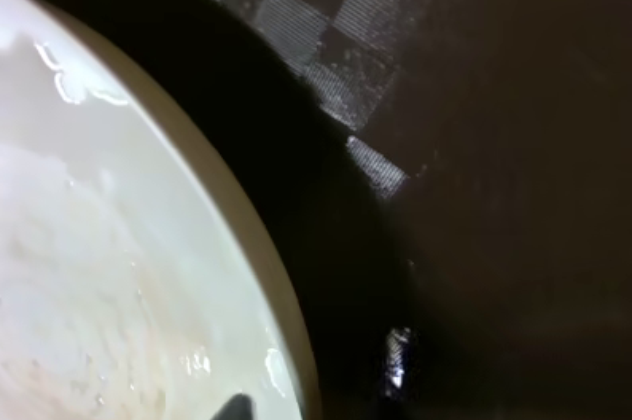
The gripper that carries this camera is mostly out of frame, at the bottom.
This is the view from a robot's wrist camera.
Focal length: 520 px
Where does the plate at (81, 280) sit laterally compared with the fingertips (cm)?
left 5.1 cm
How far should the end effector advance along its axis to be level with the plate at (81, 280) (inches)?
about 1.0 in
